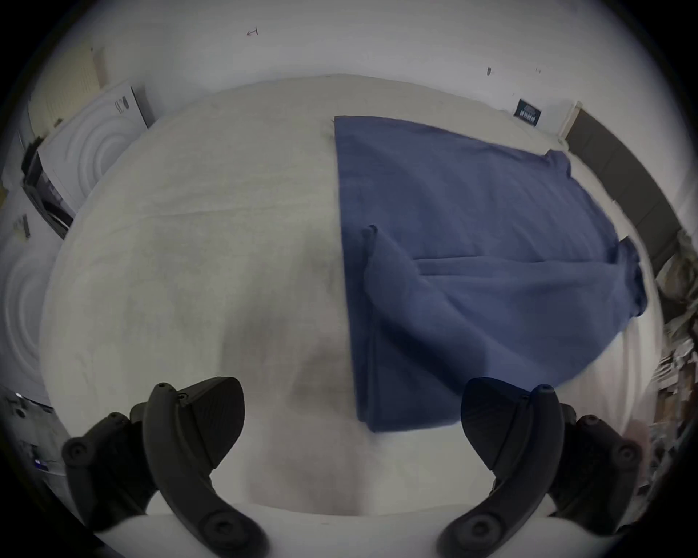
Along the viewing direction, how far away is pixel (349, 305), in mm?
Roughly 138 mm.

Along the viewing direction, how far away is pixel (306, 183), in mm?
Roughly 190 mm.

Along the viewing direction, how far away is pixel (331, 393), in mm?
Roughly 112 mm.

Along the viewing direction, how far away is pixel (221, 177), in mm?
Roughly 199 mm.

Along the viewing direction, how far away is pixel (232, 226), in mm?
Roughly 165 mm.

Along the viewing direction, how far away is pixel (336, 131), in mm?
Roughly 245 mm.

